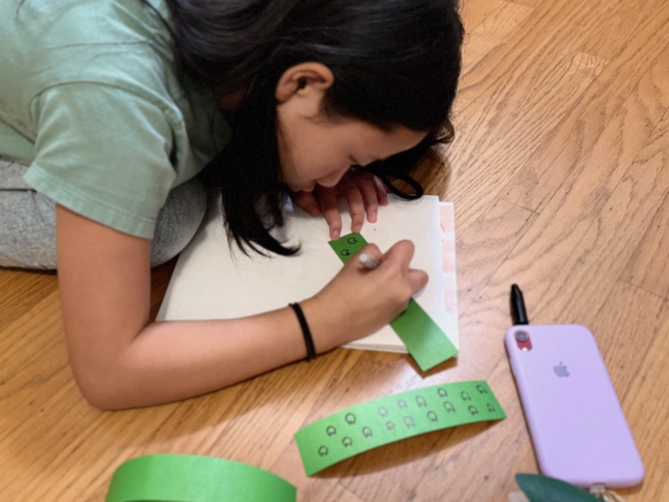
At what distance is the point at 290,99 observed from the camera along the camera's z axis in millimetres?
658

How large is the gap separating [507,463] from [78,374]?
453 mm

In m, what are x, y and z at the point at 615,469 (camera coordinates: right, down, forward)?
(0.28, 0.22, 0.65)

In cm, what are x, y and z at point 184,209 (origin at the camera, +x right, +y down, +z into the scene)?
(-19, -5, 80)

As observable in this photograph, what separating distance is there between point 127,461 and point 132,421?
0.06m

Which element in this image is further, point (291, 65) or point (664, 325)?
point (664, 325)

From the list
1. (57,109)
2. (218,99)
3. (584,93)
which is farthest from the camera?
(584,93)

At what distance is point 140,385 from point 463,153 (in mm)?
606

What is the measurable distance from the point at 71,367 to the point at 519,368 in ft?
1.64

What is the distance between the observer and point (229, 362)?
0.68m

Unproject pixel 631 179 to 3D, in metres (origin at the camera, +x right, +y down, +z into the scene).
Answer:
(0.43, -0.10, 0.97)

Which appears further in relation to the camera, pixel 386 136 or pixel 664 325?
pixel 664 325

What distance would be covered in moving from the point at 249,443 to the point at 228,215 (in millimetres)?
288

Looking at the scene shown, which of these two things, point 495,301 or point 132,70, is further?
point 495,301

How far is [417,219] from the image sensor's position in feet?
2.91

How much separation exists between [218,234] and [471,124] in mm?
465

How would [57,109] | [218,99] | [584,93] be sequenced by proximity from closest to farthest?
[57,109] < [218,99] < [584,93]

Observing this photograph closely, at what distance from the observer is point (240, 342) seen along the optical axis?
68cm

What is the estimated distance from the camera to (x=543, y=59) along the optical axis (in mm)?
1179

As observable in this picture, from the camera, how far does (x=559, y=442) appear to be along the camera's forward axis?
2.16 feet

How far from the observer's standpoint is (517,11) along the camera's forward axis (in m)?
1.29

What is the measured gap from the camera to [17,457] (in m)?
0.65

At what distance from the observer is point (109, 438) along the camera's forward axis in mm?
671
